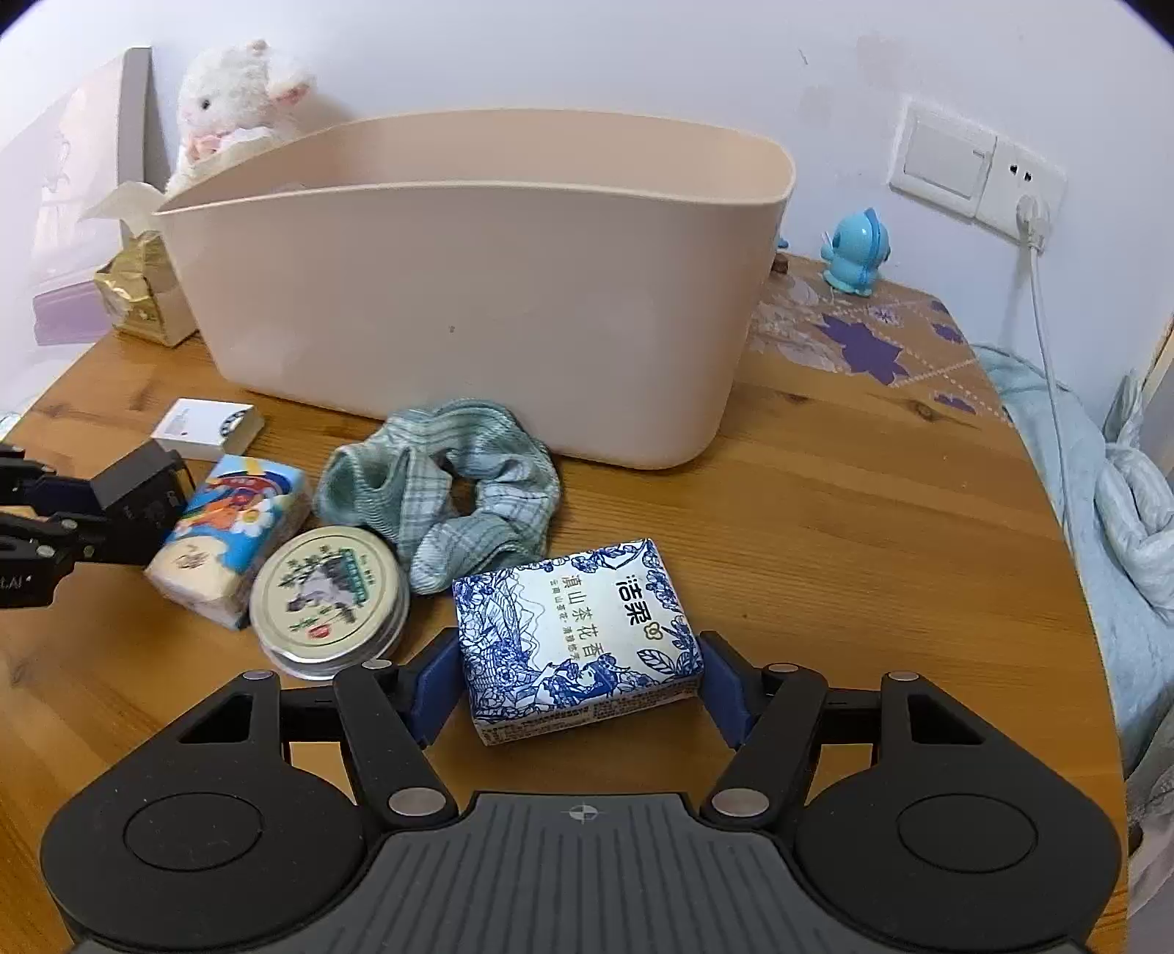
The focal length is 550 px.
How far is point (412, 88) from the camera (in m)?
0.364
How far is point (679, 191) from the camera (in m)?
0.287
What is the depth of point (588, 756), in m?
0.151
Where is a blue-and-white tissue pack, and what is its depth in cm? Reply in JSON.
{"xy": [577, 635], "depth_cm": 13.3}
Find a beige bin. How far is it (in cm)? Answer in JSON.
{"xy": [478, 293], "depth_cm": 16.4}
